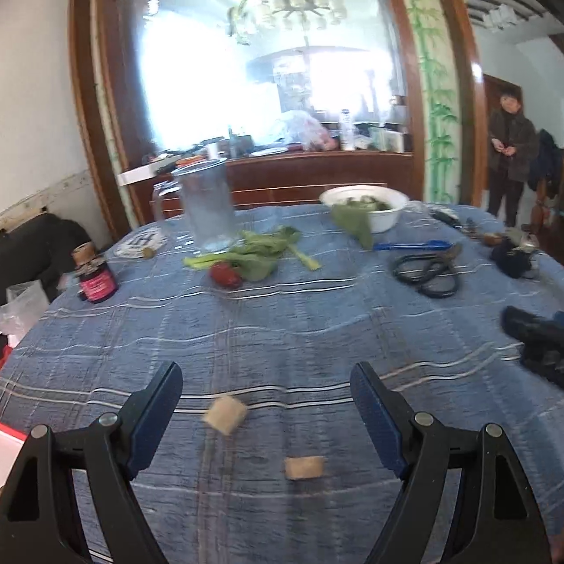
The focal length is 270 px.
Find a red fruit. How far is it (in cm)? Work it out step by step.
Position in the image: (224, 274)
Edge pixels: (211, 265), (238, 286)
Span in the image = sqrt((238 - 211)^2 + (286 - 265)^2) = 34 px
True span: about 4.5 cm
Distance from the camera = focal length * true span / span in the image = 270 * 4.5 / 34 = 35.7 cm
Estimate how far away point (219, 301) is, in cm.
30.8
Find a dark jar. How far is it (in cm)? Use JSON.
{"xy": [96, 280], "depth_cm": 34.2}
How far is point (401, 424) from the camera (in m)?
0.068
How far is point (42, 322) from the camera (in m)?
0.320
